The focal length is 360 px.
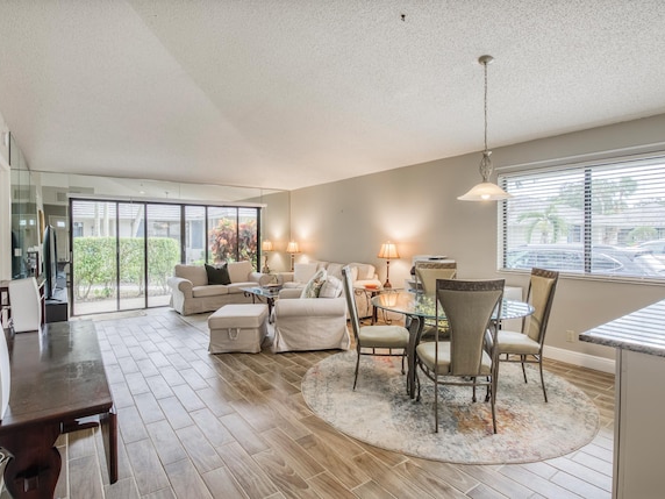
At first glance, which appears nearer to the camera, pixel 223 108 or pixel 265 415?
pixel 265 415

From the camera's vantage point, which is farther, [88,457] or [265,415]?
[265,415]

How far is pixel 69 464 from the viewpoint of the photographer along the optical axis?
2087 millimetres

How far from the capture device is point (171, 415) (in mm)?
2658

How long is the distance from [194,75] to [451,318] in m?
3.51

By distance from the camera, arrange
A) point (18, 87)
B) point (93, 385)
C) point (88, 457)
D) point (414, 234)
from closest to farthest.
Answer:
point (93, 385), point (88, 457), point (18, 87), point (414, 234)

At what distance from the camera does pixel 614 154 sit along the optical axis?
11.8ft

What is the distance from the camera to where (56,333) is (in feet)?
7.53

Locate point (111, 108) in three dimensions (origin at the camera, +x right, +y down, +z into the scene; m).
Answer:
(-2.65, -1.68, 4.19)

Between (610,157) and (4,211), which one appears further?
(610,157)

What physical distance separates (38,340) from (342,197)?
17.3 feet

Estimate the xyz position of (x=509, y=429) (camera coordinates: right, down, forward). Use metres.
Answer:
(1.23, 1.25, 2.49)

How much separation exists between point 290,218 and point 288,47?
5.18 meters

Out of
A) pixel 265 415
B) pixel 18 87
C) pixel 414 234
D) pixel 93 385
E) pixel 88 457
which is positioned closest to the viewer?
pixel 93 385

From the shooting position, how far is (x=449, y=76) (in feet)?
10.5

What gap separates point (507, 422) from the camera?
2.59 metres

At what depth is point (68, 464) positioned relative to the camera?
2085mm

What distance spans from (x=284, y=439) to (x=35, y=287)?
1891mm

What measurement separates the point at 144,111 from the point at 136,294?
12.0 ft

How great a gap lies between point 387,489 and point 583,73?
11.0 feet

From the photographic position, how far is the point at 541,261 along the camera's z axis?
4.16m

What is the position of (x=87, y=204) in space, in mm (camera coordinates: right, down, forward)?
(-4259, -789, 6085)

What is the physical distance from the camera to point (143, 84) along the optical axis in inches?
151
